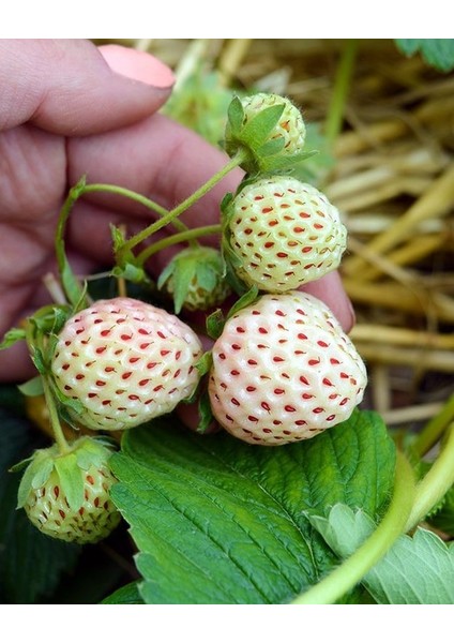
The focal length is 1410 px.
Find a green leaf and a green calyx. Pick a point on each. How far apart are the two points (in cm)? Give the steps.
Green leaf: pixel (241, 507), depth ≈ 26.3 cm
Green calyx: pixel (63, 468), depth ≈ 26.1 cm
Offset in the image plane ≈ 3.4 cm
Depth offset = 26.3 − 26.1 = 0.2 cm
Straight-line distance = √(offset in the image plane² + depth offset²) = √(3.4² + 0.2²) = 3.4 cm
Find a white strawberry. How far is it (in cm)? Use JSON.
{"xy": [284, 371], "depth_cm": 25.4}
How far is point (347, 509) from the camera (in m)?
0.258
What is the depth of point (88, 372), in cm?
25.6
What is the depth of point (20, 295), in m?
0.338
